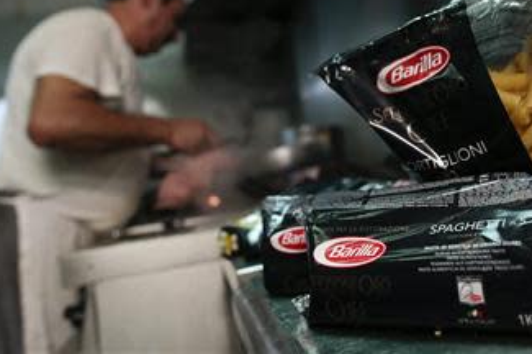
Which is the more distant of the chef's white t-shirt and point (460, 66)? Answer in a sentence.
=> It's the chef's white t-shirt.
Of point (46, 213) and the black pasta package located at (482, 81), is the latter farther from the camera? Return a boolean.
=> False
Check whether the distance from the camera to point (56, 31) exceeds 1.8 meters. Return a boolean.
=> False
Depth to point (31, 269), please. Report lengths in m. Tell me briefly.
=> Around 1.27 meters.
